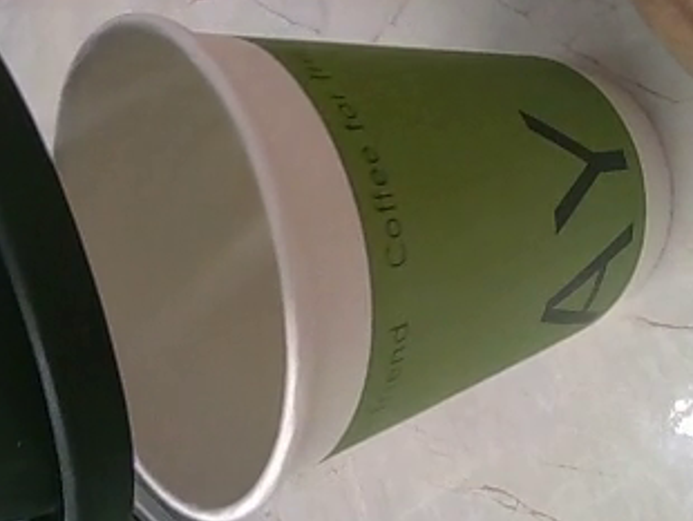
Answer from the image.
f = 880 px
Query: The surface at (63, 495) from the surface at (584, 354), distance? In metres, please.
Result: It comes to 0.142 m.
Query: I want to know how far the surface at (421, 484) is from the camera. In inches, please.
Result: Approximately 10.9 in.
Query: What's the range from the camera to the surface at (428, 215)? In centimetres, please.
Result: It's about 13.6 cm away.
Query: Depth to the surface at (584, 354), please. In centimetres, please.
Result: It's 21.8 cm away.
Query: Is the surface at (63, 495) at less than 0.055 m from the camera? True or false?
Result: False.
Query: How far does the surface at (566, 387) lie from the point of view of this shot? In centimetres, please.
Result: Looks like 22.4 cm.
